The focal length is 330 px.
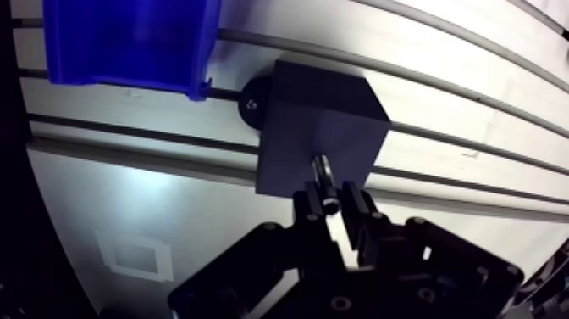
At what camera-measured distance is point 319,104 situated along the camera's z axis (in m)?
0.191

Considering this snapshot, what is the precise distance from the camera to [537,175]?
0.308 m

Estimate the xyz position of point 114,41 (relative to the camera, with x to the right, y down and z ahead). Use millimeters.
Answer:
(-122, -94, 218)

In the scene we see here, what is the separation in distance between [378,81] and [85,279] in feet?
1.592

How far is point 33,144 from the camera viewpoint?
0.904ft

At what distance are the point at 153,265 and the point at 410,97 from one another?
0.356 m

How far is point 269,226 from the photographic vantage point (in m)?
0.130

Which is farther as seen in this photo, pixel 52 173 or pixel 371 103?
pixel 52 173

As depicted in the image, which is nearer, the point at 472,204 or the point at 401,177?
the point at 401,177

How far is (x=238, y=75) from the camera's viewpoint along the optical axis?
0.813ft

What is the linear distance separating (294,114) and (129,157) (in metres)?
0.181

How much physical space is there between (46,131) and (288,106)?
0.258 metres

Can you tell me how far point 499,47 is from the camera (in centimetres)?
22.7

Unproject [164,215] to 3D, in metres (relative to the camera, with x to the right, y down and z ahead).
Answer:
(-0.113, 0.055, 0.326)

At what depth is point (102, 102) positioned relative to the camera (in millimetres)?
259

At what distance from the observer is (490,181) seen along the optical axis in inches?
12.34

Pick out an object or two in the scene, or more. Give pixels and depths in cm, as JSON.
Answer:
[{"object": "dark grey block", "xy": [313, 127], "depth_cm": 19.5}]
